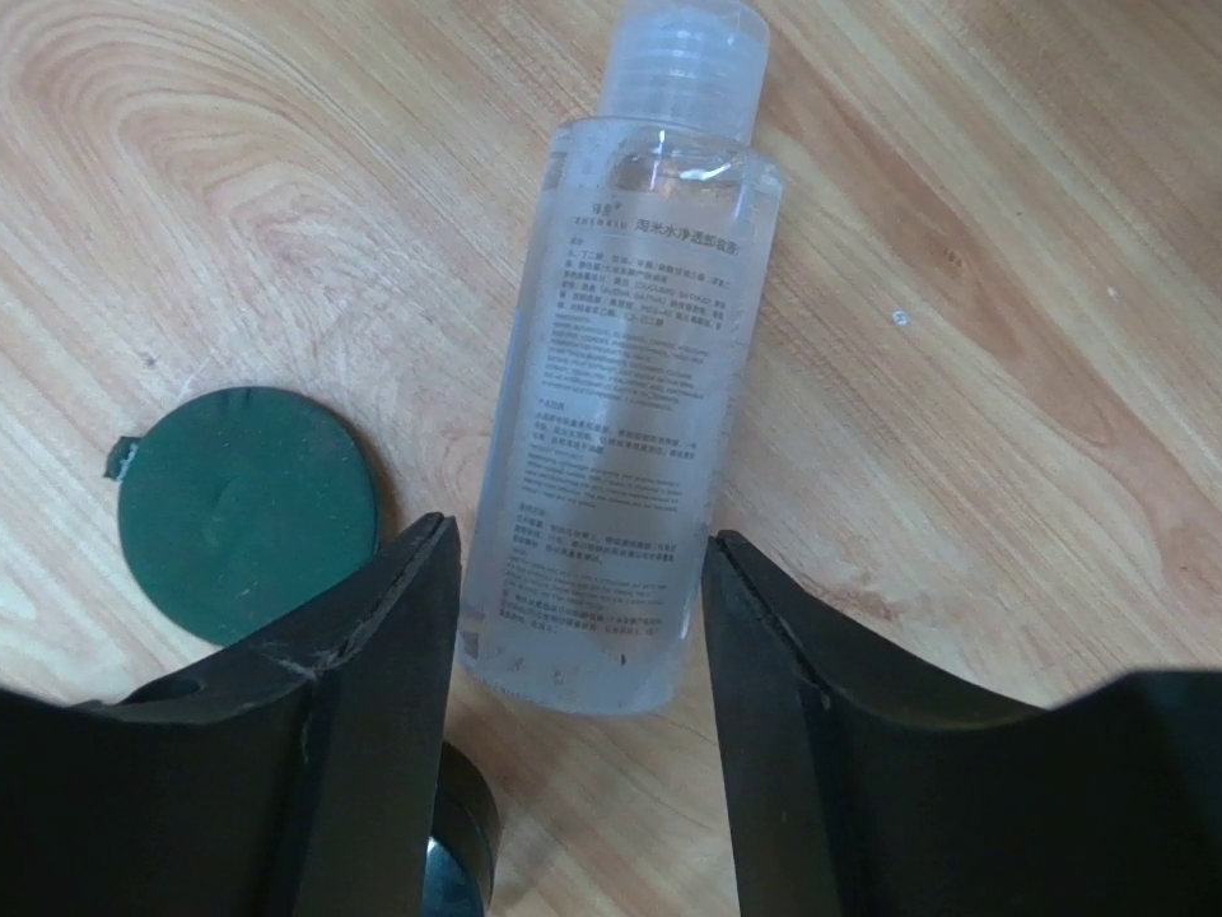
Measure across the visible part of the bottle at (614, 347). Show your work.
True span ≈ 3.7 cm
Endpoints: (514, 327), (741, 374)
Span in pixels = √((741 - 514)² + (374 - 327)²) = 232 px
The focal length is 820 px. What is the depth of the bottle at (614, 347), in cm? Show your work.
Depth = focal length × true span / span in pixels = 820 × 3.7 / 232 = 13.1 cm
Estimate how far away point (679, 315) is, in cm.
12.6
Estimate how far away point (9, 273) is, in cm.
16.0
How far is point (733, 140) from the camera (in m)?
0.13
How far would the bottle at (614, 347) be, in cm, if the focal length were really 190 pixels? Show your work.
Depth = focal length × true span / span in pixels = 190 × 3.7 / 232 = 3.0 cm
